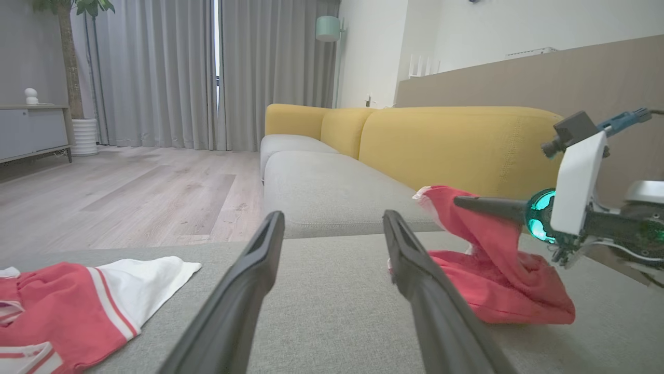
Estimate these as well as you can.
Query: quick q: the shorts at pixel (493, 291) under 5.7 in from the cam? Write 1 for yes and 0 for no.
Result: 0
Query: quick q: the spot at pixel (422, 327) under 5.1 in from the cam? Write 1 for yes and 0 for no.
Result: 1
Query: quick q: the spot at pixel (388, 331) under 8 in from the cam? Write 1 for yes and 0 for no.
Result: 0
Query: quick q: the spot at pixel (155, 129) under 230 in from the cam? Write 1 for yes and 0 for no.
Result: 1
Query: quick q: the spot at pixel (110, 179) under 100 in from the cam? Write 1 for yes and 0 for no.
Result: 1
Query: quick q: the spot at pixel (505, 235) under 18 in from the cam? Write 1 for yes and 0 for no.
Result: 1
